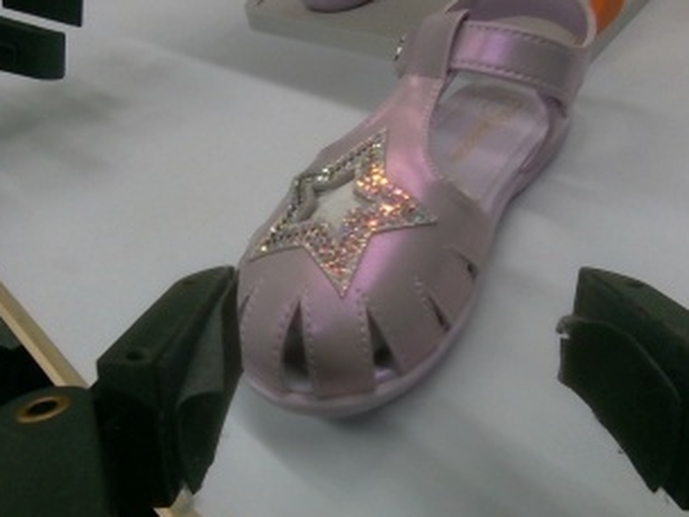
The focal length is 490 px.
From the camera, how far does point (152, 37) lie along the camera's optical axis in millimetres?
371

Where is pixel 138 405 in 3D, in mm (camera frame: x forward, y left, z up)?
(65, 27, -19)

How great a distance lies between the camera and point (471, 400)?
0.14m

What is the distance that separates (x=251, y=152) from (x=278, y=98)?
0.05 metres

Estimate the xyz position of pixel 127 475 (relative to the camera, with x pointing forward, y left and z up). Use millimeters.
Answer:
(68, 30, -30)

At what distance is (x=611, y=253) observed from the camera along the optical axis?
166mm

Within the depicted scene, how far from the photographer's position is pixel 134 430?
0.216 ft

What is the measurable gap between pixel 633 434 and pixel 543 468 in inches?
2.10

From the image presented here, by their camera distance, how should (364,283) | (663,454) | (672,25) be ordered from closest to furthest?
(663,454) → (364,283) → (672,25)

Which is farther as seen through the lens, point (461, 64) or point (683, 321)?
point (461, 64)

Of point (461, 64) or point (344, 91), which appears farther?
point (344, 91)

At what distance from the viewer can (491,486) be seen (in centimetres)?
12.3

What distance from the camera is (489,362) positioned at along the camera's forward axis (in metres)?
0.15

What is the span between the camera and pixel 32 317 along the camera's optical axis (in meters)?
0.19

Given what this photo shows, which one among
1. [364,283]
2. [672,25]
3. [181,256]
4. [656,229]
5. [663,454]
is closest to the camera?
[663,454]

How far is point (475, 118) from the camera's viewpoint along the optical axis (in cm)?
20.3

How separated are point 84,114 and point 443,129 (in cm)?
22.8

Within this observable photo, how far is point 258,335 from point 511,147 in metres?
0.12

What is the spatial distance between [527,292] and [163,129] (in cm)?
21.4

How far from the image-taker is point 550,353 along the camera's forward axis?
14.5 centimetres

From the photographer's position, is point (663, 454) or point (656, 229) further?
point (656, 229)

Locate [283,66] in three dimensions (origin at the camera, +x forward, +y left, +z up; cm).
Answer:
(30.2, 3.7, 11.8)

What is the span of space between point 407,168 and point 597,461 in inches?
3.58
